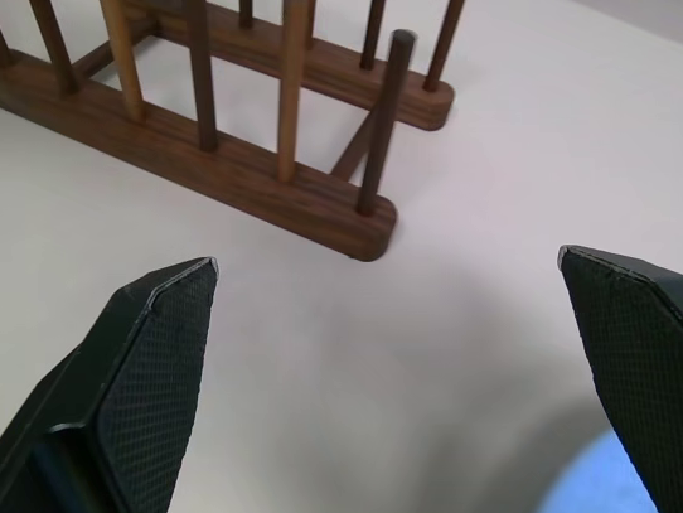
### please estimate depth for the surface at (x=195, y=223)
about 0.212 m

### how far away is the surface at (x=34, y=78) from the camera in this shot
about 0.222 m

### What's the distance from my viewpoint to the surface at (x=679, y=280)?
about 0.075 m

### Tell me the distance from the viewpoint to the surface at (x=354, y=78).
about 0.261 m

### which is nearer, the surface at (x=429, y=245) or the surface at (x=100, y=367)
the surface at (x=100, y=367)

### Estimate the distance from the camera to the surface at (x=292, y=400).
about 0.167 m

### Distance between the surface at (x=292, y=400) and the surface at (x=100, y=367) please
about 0.111 m

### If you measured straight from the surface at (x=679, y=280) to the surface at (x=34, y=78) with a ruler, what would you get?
about 0.256 m

